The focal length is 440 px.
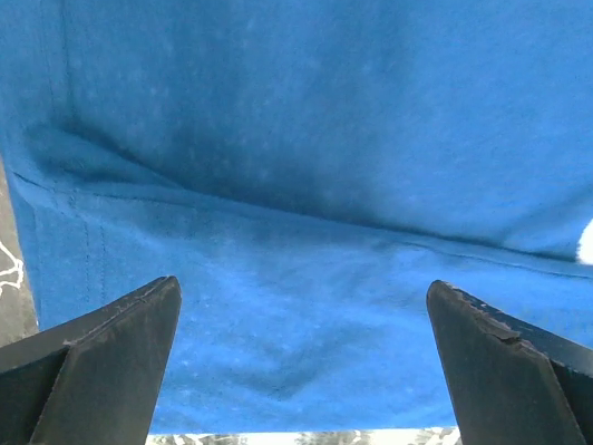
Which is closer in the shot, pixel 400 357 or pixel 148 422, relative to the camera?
pixel 148 422

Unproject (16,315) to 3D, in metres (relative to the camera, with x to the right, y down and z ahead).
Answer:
(-0.126, 0.042, 0.196)

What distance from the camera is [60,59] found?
0.16 metres

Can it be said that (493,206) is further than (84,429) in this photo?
Yes

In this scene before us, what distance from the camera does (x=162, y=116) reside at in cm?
17.3

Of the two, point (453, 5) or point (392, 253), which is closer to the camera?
point (453, 5)

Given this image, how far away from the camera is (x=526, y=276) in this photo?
0.22m

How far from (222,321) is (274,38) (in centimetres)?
12.7

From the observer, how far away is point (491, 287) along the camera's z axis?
0.22 metres

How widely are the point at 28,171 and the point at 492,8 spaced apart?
18.6 centimetres

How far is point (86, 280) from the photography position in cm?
19.1

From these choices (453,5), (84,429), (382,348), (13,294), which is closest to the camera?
(84,429)

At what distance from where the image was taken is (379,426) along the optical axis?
237 millimetres

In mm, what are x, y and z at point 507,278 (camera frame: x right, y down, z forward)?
(108, 28, 216)

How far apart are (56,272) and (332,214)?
0.12 m

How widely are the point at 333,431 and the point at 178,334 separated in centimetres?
10.2

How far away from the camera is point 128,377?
110mm

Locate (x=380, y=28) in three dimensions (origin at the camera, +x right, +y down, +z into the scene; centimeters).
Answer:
(3.3, -7.6, 17.1)

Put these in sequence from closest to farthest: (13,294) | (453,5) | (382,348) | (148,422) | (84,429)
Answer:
(84,429)
(148,422)
(453,5)
(13,294)
(382,348)

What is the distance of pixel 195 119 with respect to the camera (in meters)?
0.17

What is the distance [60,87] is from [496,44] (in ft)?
0.57

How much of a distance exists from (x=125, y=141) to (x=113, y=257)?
0.05 meters

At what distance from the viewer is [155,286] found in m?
0.14
